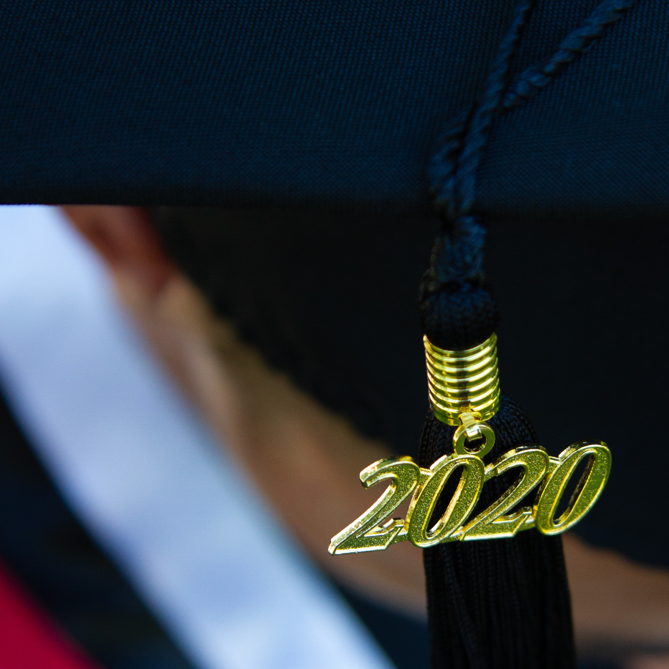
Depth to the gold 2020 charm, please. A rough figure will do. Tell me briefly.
Around 0.22 m.
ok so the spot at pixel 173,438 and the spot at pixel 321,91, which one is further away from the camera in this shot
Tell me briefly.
My answer is the spot at pixel 173,438.
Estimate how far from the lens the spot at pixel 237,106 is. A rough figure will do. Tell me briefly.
Its depth is about 0.22 m.
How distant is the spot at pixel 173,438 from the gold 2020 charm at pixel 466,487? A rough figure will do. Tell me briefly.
My estimate is 0.13 m.
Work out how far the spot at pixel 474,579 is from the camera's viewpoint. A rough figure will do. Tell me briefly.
It's roughly 0.24 m from the lens.
